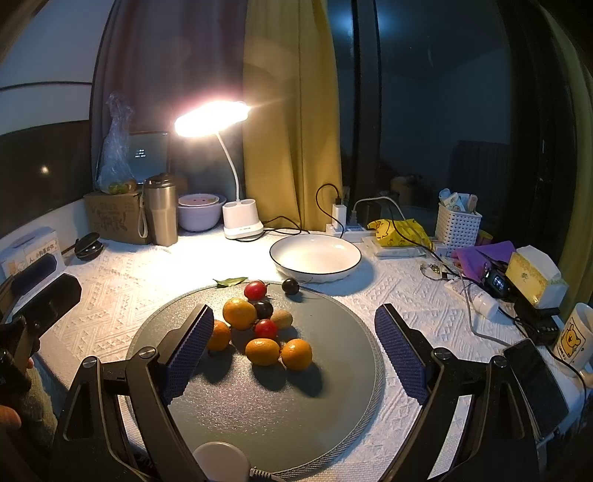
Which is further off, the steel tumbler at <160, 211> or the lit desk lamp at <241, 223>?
lit desk lamp

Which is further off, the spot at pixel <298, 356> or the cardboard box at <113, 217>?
cardboard box at <113, 217>

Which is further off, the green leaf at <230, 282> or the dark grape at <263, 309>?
green leaf

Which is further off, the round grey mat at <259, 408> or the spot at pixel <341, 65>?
spot at pixel <341, 65>

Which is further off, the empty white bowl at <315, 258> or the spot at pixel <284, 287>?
empty white bowl at <315, 258>

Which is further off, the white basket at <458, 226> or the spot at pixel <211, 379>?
white basket at <458, 226>

